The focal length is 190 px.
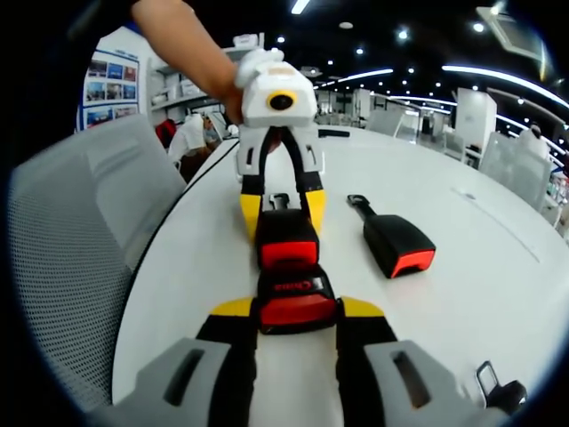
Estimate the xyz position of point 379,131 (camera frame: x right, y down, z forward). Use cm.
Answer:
(75.1, -74.8, 135.5)

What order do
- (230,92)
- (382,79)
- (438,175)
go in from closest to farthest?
(230,92) < (438,175) < (382,79)

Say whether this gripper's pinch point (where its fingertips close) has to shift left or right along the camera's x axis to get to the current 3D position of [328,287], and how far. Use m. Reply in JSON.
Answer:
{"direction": "right", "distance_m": 0.019}

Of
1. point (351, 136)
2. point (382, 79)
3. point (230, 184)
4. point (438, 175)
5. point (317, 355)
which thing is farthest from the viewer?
point (382, 79)

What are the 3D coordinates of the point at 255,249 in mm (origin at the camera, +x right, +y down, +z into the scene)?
(-35, 30, 180)

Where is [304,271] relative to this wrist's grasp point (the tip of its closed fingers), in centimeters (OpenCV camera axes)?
(0.5, -2.7, -0.5)

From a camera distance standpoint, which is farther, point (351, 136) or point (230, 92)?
point (351, 136)

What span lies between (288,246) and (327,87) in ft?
22.779

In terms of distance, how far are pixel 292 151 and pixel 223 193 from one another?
0.152 metres

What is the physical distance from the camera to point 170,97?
1.666 m

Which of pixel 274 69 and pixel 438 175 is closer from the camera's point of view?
pixel 274 69

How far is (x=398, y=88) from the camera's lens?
441.0 cm

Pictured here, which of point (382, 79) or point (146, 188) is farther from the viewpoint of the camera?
point (382, 79)

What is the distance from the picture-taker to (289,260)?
14.0cm

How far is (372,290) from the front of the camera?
134 millimetres

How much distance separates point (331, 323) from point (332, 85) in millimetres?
7005

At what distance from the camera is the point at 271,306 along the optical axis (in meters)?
0.100

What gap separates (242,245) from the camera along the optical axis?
0.185 m

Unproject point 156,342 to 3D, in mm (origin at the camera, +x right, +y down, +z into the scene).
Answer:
(-100, 91, 88)

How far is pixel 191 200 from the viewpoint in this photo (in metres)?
0.279

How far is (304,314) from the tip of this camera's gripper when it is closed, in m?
0.026

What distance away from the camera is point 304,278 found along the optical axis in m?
0.114

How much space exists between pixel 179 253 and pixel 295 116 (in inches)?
7.33

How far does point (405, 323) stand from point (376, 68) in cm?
662.9

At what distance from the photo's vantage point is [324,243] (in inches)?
7.34

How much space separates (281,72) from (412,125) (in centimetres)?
622.8

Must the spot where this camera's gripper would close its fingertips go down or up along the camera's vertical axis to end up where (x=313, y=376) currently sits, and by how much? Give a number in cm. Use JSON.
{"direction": "down", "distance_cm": 3.1}
